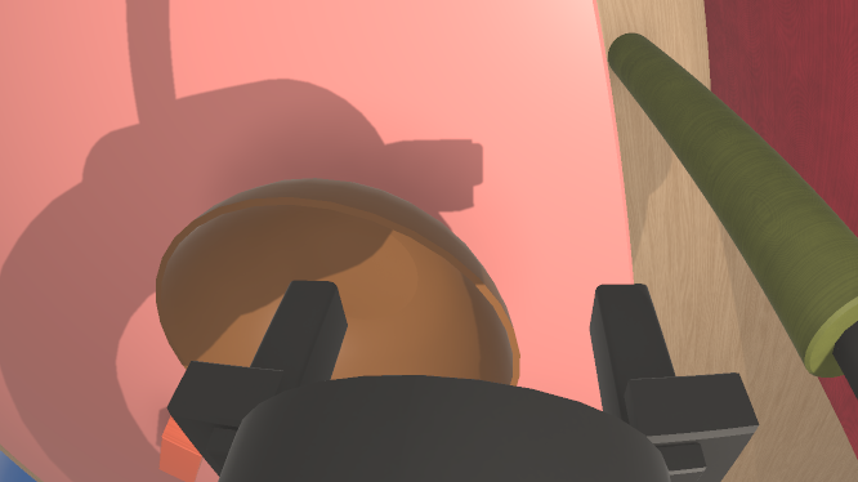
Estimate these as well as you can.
(1) how much to nudge the hand left or right for the block located at 178,454
Answer in metres.
Solution: left by 0.265
(2) how much to nudge the hand left or right for the bowl located at 370,272
Answer in metres.
Solution: left by 0.060
(3) how much to nudge the hand left or right for the surface at 812,246
Answer in metres.
Solution: right by 0.230
(4) how much to nudge the hand left or right for the surface at 396,179
Answer in metres.
Solution: left by 0.041
(5) With 0.1 m more along my pointing direction, would I still be short of the block located at 178,454? Write 1 for yes and 0 for no.
Solution: 0
